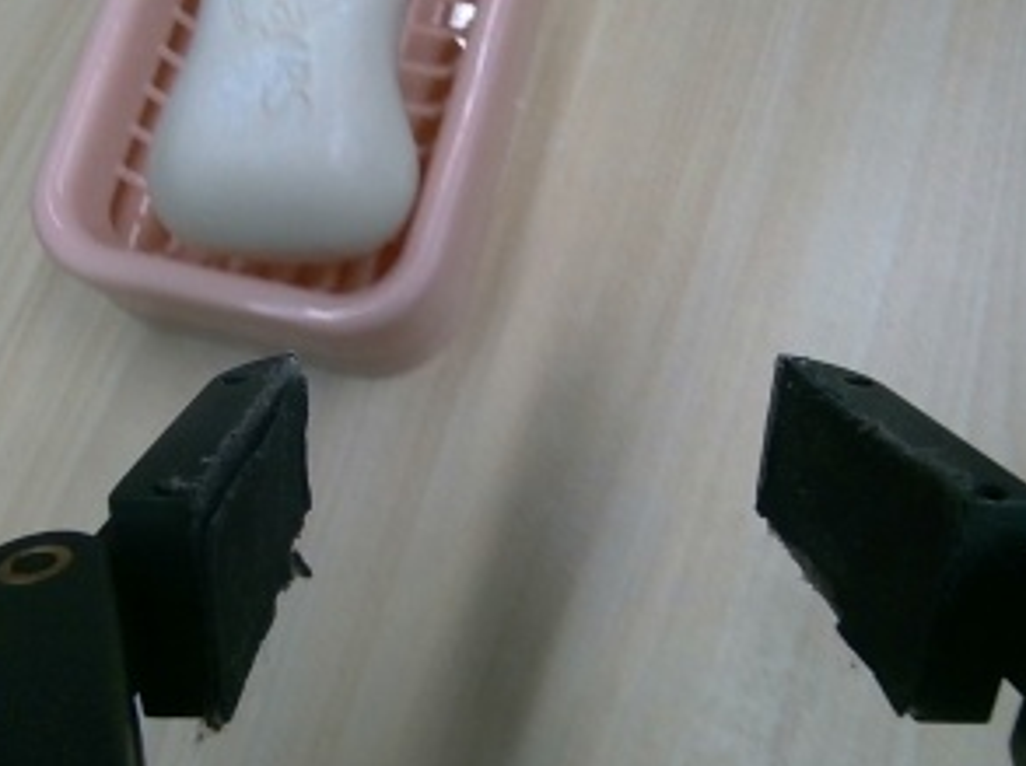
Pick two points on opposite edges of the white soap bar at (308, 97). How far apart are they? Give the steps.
Real size ≈ 4.1 cm
Endpoints: (173, 91), (400, 102)
Size in pixels = sqrt((400 - 173)^2 + (102 - 91)^2) = 227 px
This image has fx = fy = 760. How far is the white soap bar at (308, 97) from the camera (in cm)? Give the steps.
Depth = focal length * real size / size in pixels = 760 * 4.1 / 227 = 13.7 cm
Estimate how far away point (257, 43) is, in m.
0.134
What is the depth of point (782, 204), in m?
0.172
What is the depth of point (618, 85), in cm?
18.1
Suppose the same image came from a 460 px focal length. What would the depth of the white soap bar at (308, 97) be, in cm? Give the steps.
Depth = focal length * real size / size in pixels = 460 * 4.1 / 227 = 8.3 cm
